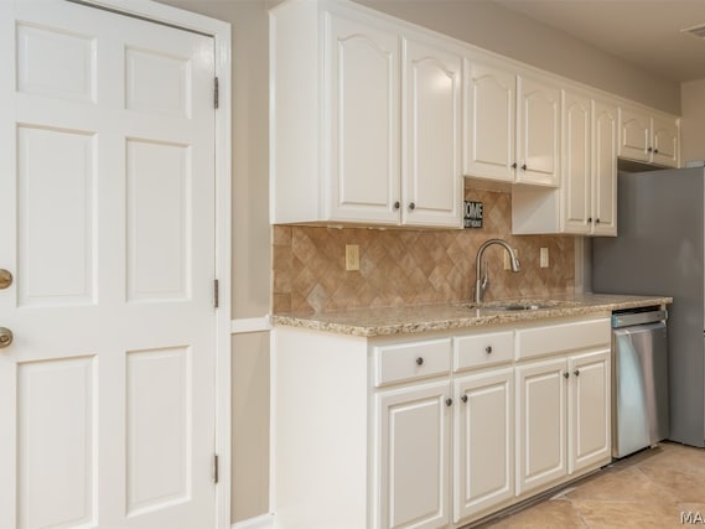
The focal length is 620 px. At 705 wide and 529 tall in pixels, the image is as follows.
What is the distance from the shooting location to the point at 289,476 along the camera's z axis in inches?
98.8

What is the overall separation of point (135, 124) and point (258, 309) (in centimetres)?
85

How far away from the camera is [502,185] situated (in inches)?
133

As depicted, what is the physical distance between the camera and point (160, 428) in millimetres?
2294

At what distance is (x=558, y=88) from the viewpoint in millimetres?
3445

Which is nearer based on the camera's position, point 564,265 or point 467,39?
point 467,39

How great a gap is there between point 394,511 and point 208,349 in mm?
920

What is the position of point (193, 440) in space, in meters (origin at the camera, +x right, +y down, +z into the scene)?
(-0.61, 0.67, 2.37)

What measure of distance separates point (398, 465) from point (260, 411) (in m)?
0.65

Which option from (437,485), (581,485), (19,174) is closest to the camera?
(19,174)

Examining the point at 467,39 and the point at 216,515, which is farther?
the point at 467,39

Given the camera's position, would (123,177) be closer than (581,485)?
Yes

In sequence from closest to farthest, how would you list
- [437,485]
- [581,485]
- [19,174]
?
1. [19,174]
2. [437,485]
3. [581,485]

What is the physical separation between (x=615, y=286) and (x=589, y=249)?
1.09ft

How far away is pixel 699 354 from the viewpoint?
362 cm

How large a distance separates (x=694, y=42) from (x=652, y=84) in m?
0.58

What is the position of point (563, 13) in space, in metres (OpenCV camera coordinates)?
(1.17, -1.40, 3.41)

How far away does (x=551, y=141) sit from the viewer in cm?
339

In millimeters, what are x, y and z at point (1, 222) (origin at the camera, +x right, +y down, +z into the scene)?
(-1094, -131, 1953)

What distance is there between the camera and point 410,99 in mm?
2659

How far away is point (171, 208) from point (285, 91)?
68cm

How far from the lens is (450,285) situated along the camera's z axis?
3334mm

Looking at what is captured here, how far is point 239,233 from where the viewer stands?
98.3 inches
